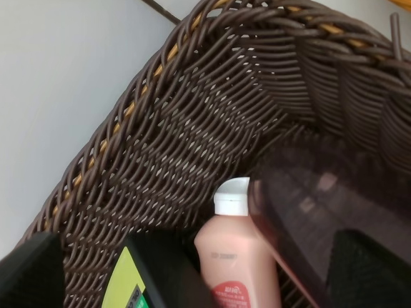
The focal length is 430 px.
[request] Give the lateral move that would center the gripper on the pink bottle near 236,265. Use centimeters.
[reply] 2 cm right
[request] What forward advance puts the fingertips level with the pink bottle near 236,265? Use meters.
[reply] about 0.08 m
